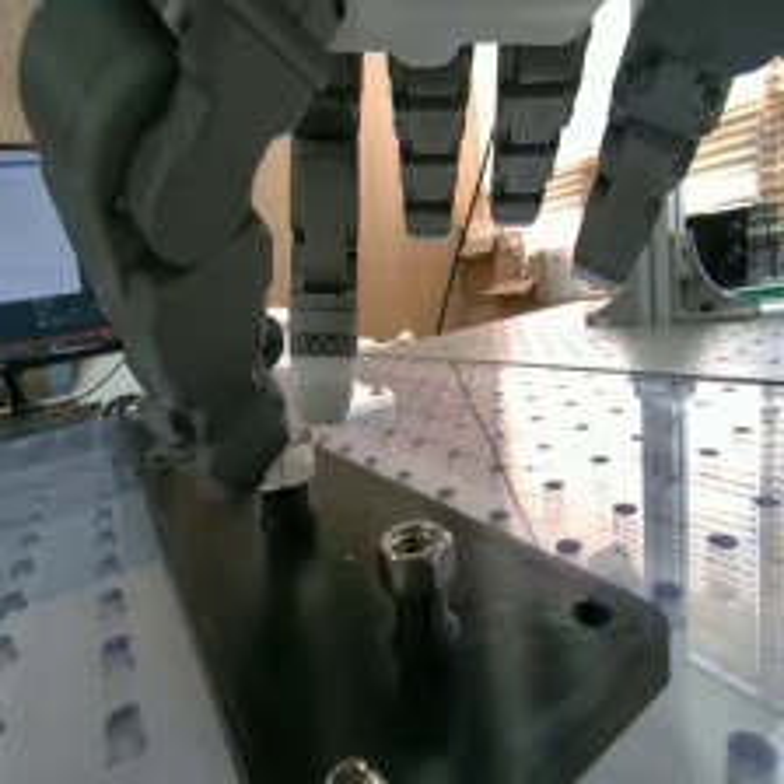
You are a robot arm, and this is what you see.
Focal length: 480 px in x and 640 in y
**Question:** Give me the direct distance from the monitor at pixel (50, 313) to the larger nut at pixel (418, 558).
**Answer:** Approximately 106.2 cm

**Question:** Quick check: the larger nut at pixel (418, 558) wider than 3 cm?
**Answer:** No

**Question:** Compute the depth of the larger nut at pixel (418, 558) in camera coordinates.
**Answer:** Approximately 8.0 cm

